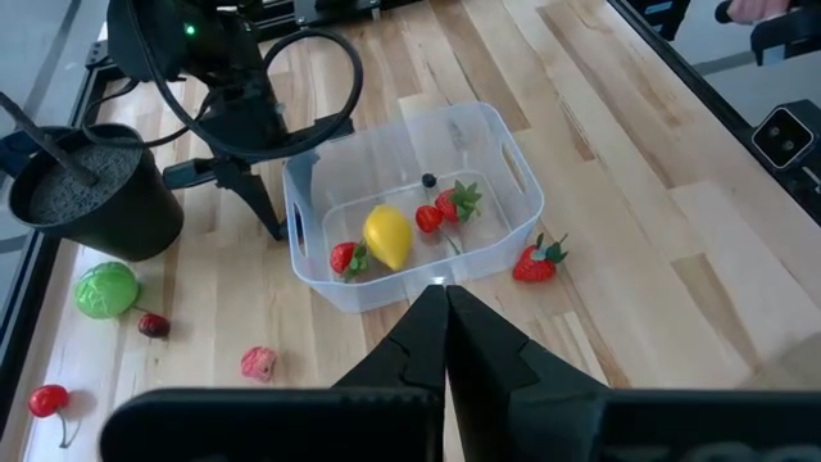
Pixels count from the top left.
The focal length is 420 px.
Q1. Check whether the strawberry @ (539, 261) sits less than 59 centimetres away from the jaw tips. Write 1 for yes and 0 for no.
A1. 1

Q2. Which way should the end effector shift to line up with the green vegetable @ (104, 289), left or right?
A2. left

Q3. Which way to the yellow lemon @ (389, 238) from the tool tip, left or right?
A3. left

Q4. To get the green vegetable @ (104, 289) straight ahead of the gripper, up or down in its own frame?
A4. down

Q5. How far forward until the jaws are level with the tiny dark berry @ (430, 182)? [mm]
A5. 309 millimetres

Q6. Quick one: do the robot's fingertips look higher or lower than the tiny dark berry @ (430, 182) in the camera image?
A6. lower

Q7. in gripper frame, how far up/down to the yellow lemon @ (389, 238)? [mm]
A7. down: 69 millimetres

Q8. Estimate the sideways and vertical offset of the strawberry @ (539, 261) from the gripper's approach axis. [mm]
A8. right: 94 millimetres / down: 84 millimetres

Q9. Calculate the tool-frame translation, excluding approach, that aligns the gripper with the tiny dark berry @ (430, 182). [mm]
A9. right: 5 millimetres / down: 37 millimetres

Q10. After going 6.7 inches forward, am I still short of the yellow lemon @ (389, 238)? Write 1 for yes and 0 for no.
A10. 1

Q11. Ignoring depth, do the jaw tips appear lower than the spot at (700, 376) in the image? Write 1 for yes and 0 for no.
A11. 0

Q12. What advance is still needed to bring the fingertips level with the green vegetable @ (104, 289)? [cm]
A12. 23.0 centimetres

